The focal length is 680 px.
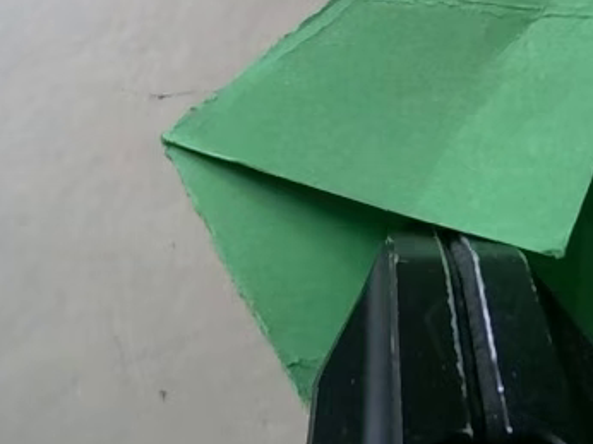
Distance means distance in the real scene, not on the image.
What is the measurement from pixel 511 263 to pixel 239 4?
0.085 meters

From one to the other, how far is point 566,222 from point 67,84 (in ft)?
0.307

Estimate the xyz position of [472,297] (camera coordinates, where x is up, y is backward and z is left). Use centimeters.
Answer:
(-0.8, -7.0, -1.9)

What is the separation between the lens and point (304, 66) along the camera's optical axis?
117mm

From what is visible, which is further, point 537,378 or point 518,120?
point 518,120

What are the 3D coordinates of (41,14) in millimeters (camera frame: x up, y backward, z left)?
(42, -141, 51)

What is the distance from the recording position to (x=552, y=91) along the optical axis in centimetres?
9.6

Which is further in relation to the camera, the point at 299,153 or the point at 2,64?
the point at 2,64

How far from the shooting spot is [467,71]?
10.4cm

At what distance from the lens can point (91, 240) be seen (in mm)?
116

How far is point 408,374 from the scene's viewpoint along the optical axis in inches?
2.47

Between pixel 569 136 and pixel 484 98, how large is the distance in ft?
0.049

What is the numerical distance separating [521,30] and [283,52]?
4.2 centimetres

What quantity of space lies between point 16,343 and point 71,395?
1.3 cm

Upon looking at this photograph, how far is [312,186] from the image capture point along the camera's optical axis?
0.106 meters

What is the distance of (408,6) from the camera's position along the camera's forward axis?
115 mm

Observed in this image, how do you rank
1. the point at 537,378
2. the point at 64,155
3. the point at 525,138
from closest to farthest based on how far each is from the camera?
the point at 537,378 < the point at 525,138 < the point at 64,155

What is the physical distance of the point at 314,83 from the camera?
0.115 m

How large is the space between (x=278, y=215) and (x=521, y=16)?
1.97 inches

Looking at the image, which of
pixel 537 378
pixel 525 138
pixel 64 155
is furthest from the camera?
pixel 64 155

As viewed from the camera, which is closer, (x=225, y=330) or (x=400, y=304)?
(x=400, y=304)

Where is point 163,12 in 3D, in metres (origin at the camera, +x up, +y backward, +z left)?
(0.042, -0.137, 0.026)

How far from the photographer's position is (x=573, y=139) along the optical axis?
0.303 feet
